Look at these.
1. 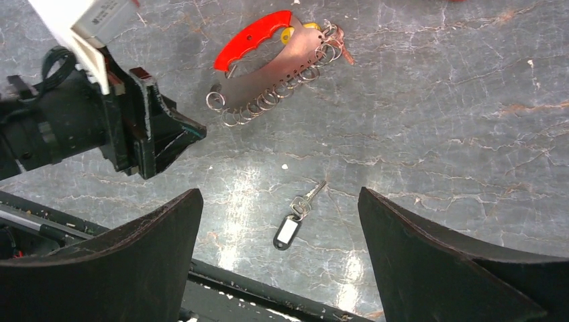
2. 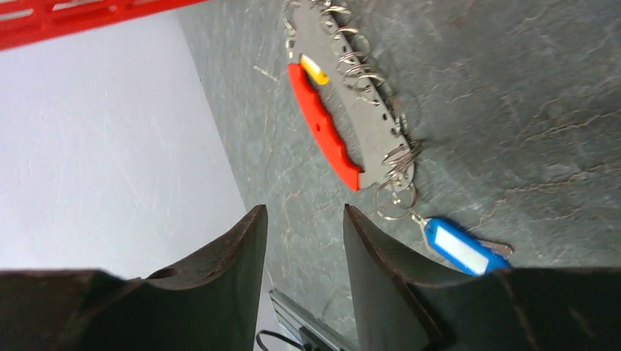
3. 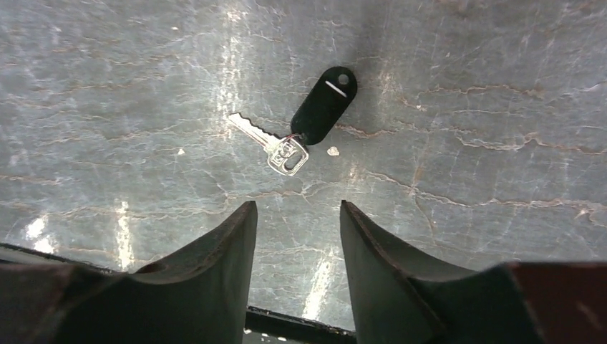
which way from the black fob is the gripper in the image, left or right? left
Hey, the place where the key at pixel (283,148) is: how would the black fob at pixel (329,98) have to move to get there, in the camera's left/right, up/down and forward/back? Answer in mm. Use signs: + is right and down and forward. (-27, +26, +19)
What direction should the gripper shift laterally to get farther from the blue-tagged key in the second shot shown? left
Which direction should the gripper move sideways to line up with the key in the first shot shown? right
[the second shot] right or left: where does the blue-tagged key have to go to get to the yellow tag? left
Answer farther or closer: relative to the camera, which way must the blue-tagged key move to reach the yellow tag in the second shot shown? farther
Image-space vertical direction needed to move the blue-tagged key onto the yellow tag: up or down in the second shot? up
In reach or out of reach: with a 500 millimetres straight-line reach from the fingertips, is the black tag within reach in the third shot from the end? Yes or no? Yes
